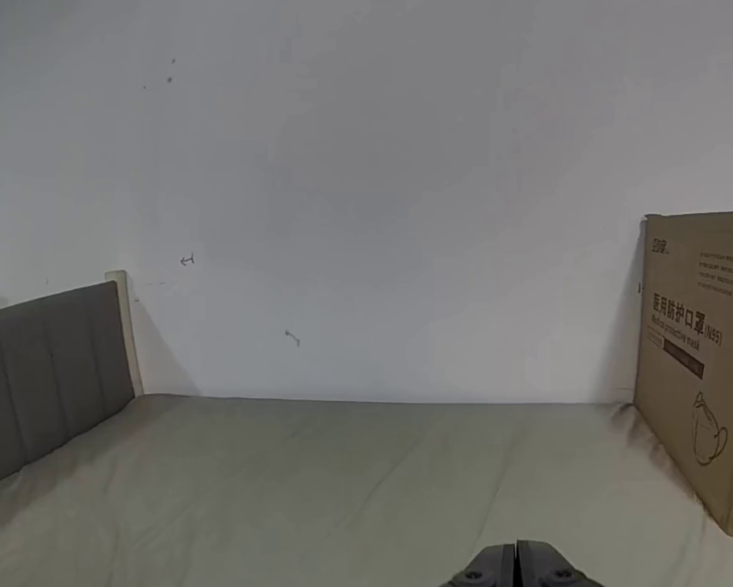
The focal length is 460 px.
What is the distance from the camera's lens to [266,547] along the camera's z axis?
622 mm

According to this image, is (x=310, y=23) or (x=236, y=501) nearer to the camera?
(x=236, y=501)

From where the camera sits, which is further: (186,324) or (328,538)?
(186,324)

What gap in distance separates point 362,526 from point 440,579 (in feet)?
0.564

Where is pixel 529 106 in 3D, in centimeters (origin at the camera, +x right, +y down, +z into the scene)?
(36.8, -47.2, 102.9)

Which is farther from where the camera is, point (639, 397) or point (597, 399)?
point (597, 399)

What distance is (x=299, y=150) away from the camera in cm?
120.3

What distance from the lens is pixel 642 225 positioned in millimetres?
982

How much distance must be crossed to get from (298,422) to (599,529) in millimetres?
741

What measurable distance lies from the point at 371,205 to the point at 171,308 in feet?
2.291

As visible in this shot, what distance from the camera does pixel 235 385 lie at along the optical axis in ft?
4.427

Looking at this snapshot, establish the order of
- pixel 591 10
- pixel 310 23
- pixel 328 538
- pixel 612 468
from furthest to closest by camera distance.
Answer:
1. pixel 310 23
2. pixel 591 10
3. pixel 612 468
4. pixel 328 538

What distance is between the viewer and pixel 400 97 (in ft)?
3.657

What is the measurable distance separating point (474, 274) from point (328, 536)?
71.5 cm

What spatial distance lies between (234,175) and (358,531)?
984 millimetres

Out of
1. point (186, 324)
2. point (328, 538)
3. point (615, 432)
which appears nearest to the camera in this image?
point (328, 538)

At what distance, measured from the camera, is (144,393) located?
1.455 metres

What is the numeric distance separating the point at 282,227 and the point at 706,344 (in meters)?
1.042

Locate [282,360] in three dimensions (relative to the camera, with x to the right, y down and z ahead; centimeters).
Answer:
(-24.0, 18.0, 129.3)

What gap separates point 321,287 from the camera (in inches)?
48.50

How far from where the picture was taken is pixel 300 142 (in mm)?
1200

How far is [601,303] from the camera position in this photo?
1038mm

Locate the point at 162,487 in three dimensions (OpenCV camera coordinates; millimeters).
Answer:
(-423, 349, 816)
